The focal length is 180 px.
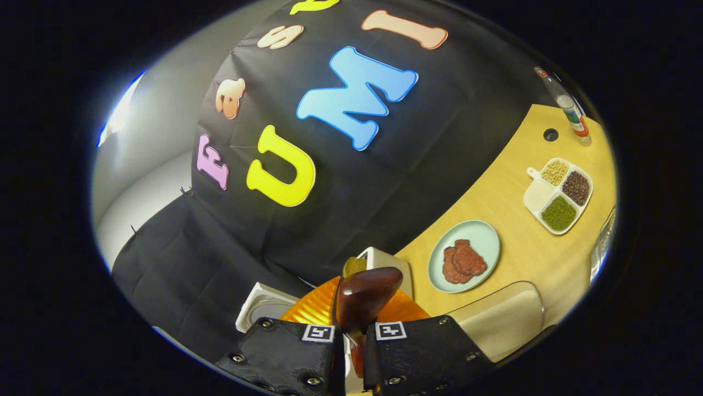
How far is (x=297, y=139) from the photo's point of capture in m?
0.563

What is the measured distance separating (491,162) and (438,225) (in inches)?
12.02

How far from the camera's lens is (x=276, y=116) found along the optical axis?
21.12 inches

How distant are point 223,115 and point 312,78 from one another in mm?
510

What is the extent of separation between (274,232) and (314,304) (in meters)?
0.725

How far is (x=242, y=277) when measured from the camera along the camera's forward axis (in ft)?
2.454

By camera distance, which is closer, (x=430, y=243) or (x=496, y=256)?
(x=496, y=256)

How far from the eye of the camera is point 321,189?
62.6cm

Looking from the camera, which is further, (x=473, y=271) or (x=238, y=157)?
(x=238, y=157)

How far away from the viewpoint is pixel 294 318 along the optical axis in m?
0.077

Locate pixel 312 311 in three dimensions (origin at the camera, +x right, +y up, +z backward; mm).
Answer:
(-24, -75, -84)

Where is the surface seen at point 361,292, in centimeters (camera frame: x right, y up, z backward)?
(0.4, -4.7, -7.0)

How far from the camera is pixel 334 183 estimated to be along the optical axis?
0.608 meters

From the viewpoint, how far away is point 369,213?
0.628 metres

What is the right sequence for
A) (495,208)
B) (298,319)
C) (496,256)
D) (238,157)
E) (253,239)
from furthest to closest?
(253,239) > (238,157) > (495,208) > (496,256) > (298,319)

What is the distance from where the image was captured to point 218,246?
2.435 feet

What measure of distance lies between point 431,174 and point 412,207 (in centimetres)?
14.5
